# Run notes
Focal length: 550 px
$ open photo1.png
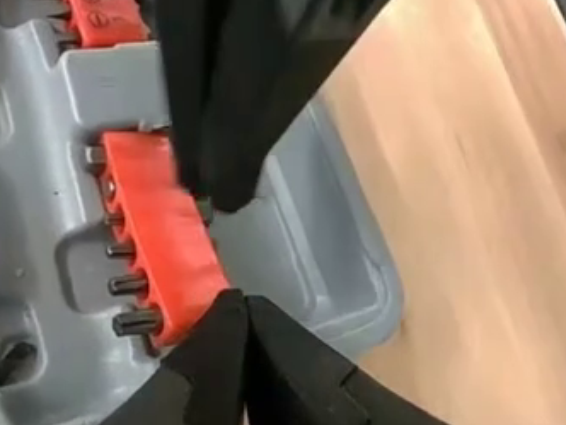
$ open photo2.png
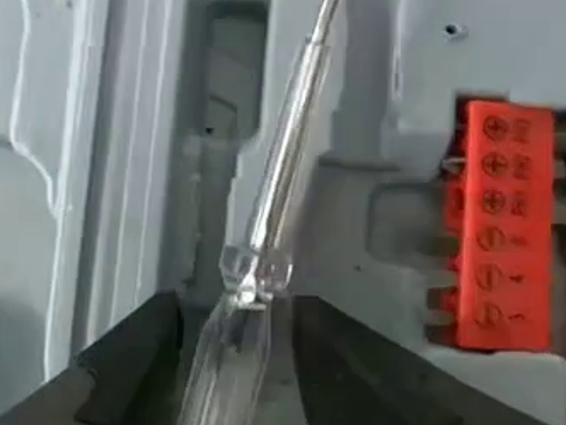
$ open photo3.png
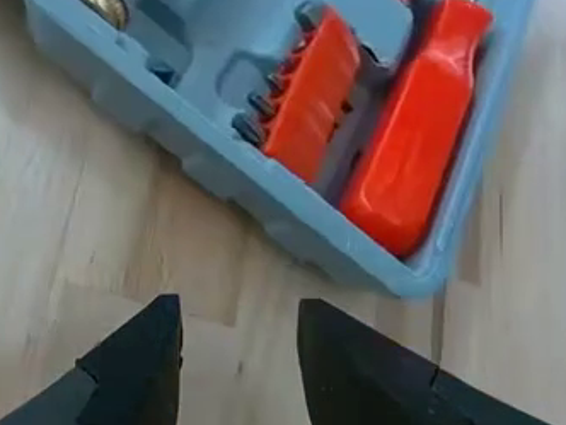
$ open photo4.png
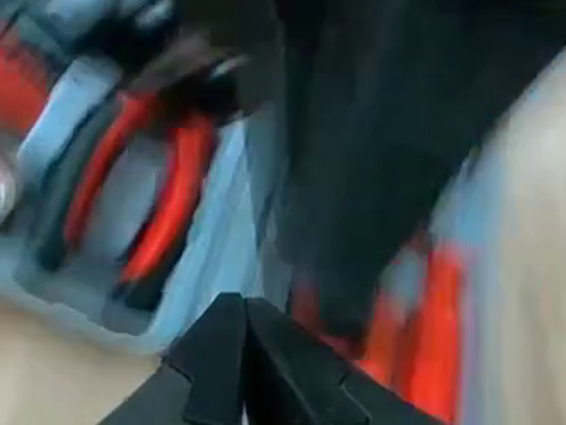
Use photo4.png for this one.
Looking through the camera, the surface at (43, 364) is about 18.2 cm away.
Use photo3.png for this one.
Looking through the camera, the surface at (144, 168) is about 13.3 cm away.
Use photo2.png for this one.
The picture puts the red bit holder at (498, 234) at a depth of 10.9 cm.
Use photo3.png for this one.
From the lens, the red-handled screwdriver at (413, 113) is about 15.6 cm away.
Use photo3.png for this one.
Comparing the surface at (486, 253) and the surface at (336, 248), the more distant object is the surface at (486, 253).
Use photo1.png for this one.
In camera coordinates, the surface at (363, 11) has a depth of 8.3 cm.
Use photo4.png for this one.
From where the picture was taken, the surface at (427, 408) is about 25.9 cm away.
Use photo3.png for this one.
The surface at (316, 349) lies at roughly 9.3 cm from the camera.
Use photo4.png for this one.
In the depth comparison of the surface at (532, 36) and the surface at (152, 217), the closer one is the surface at (532, 36).
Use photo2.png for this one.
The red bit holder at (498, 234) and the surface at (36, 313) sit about 9.3 cm from each other.
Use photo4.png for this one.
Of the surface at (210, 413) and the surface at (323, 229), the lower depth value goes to the surface at (210, 413).
